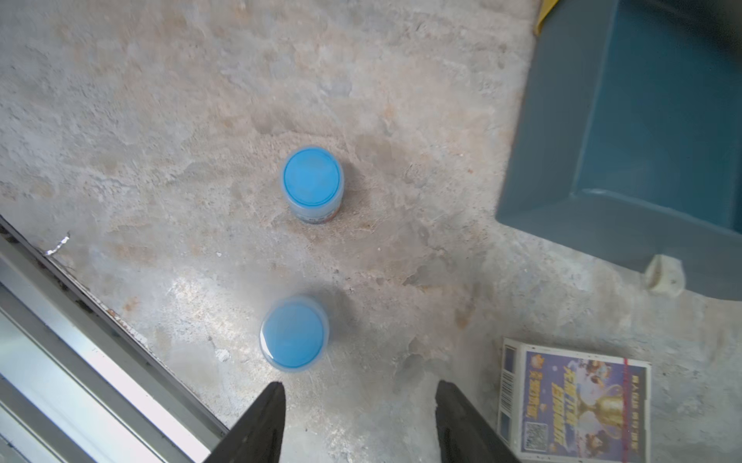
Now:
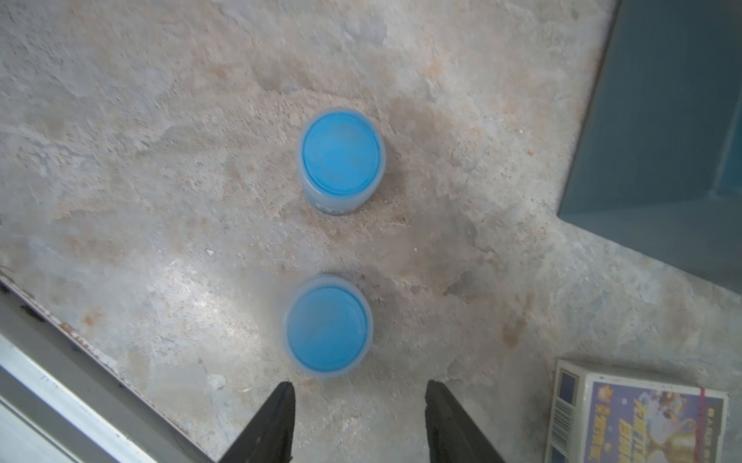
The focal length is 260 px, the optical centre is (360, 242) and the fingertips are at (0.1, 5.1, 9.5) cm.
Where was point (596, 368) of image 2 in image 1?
[532, 343]
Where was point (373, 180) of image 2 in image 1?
[335, 194]
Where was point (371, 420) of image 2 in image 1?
[346, 388]
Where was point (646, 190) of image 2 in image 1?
[546, 194]
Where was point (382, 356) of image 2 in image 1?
[354, 335]
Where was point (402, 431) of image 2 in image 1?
[372, 398]
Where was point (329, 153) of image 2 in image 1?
[303, 177]
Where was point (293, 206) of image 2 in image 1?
[282, 218]
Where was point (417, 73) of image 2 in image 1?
[376, 115]
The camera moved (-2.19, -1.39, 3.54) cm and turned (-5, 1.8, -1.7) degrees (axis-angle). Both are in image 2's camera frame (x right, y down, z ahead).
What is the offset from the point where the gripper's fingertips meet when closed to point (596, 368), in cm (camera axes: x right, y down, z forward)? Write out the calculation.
Same point in image 1: (532, 343)
Lens distortion: small
Corrected for the turn = (532, 343) rotated by (5, -1.8, 1.7) degrees = (513, 321)
Parallax in x = 513 - 596 = -83 px
Pixels from centre = 513 - 360 = 153 px
Depth = (focal length * move right - pixels from centre * move ahead) / parallax = (260 * (-2.19) - 153 * 3.54) / (-83) = (-569.4 - 541.62) / (-83) = -1111.02 / (-83) = 13.4 cm
Right of the camera: about 12.2 cm
Down from the camera: about 6.1 cm
Offset = (right, down, depth) - fingertips = (12.2, 6.1, 13.4) - (0.1, 5.1, 9.5) = (12.1, 1.0, 3.9) cm
Would the fingertips close on that exact spot? no
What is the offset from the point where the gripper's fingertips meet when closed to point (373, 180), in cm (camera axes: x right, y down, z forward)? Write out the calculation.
Same point in image 1: (335, 194)
Lens distortion: small
Corrected for the turn = (335, 194) rotated by (5, -1.8, 1.7) degrees = (328, 169)
Parallax in x = 328 - 373 = -45 px
Pixels from centre = 328 - 360 = -32 px
Depth = (focal length * move right - pixels from centre * move ahead) / parallax = (260 * (-2.19) - (-32) * 3.54) / (-45) = (-569.4 - (-113.28)) / (-45) = -456.12 / (-45) = 10.1 cm
Right of the camera = (x - centre x) * depth / focal length = (373 - 360) * 10.1 / 260 = 0.5 cm
Down from the camera = (y - centre y) * depth / focal length = (180 - 242) * 10.1 / 260 = -2.4 cm
Offset = (right, down, depth) - fingertips = (0.5, -2.4, 10.1) - (0.1, 5.1, 9.5) = (0.4, -7.5, 0.6) cm
Would the fingertips close on that exact spot? no
